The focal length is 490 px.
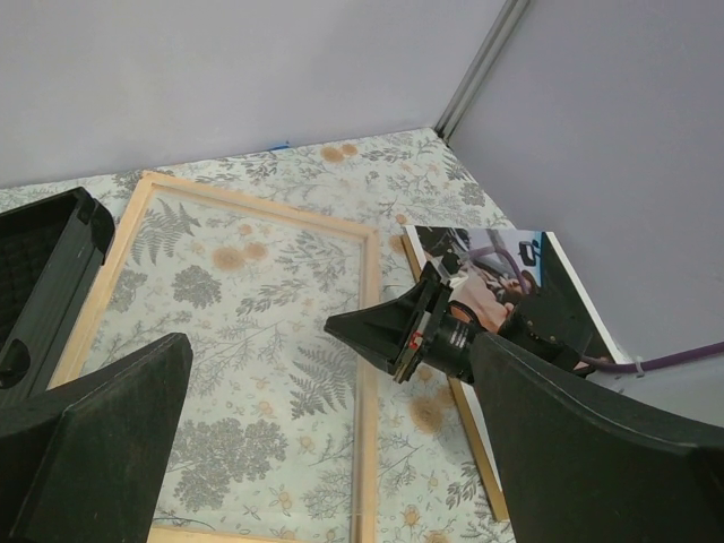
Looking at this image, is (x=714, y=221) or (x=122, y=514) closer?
(x=122, y=514)

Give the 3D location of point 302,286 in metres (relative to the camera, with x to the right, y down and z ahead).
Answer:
(-0.079, 0.020, 0.636)

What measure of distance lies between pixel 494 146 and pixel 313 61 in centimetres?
40.9

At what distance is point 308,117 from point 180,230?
0.933 feet

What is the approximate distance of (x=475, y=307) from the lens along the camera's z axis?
2.336ft

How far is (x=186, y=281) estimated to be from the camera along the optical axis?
0.58 m

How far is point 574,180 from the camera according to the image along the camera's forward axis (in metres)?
0.83

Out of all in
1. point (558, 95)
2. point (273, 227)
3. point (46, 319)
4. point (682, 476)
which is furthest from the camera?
point (558, 95)

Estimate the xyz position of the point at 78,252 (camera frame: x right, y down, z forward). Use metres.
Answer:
(-0.221, -0.015, 0.367)

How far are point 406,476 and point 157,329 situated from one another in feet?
1.05

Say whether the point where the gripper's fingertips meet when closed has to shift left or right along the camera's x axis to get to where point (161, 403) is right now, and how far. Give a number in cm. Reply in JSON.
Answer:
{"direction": "left", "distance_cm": 4.2}

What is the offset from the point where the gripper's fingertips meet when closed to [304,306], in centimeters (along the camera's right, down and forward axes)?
(-6.5, 2.4, 47.2)

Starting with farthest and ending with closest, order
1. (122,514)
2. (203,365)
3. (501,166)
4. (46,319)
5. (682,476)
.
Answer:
(501,166) → (203,365) → (46,319) → (122,514) → (682,476)

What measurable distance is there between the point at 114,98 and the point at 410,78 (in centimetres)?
47.6

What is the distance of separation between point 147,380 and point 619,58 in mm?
822

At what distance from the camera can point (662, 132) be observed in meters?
0.71

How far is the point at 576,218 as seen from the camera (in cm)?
84.8

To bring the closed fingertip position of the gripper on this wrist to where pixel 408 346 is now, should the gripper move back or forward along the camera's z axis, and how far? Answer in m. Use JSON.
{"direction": "forward", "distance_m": 0.310}

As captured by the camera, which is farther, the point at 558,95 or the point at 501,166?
the point at 501,166

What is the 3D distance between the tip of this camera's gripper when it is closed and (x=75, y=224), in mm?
314

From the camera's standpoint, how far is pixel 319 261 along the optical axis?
669mm

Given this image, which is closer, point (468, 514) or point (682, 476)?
point (682, 476)

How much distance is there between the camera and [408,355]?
467 mm

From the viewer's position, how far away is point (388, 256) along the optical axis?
2.362 ft

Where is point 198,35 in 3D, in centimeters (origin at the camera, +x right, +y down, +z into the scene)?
(-19.1, -27.5, 55.8)

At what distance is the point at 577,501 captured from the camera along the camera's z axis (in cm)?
8.7

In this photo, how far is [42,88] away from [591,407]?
0.61 meters
